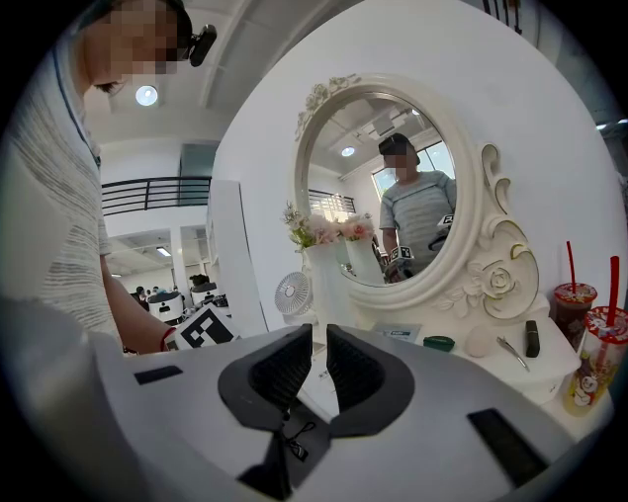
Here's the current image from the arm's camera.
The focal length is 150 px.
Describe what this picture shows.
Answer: A fisheye view past a gripper's black jaws shows a white dressing table with an ornate oval mirror, a vase of flowers, a small fan and drinks with red straws, while a person in a striped shirt stands at the left and is reflected in the mirror.
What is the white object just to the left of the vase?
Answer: A small fan
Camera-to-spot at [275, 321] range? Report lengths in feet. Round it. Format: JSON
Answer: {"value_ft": 3}
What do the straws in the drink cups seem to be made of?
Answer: Red plastic
